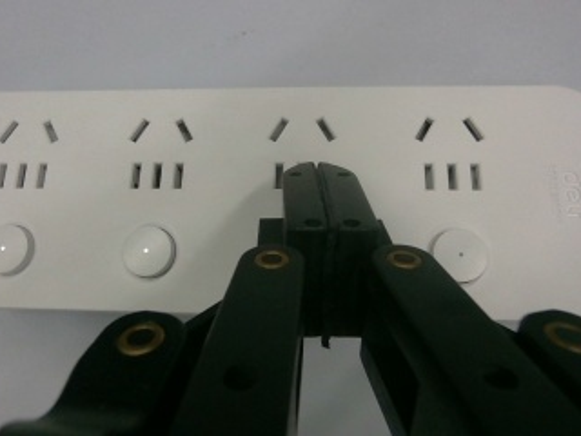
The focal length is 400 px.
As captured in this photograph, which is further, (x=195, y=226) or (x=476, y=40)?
(x=476, y=40)

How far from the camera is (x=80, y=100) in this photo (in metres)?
0.125

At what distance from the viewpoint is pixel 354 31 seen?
0.527ft

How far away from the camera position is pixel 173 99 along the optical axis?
123 mm

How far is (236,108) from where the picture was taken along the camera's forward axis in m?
0.121

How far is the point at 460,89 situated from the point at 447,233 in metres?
0.045

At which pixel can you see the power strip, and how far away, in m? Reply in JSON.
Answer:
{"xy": [521, 146], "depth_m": 0.113}

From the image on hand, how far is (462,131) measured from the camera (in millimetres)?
115

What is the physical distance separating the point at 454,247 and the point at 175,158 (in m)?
0.084

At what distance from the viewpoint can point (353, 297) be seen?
8.0 centimetres

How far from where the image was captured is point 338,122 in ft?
0.388

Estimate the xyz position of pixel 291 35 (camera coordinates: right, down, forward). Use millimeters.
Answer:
(0, -75, 162)

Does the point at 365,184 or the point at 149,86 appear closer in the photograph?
the point at 365,184

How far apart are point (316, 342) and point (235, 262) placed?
46 mm

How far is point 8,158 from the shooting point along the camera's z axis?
0.396 feet

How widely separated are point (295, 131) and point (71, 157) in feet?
0.225

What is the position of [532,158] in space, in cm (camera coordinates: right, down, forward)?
(6.9, -1.7, 11.2)

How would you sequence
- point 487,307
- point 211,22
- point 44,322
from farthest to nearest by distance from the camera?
point 211,22
point 44,322
point 487,307
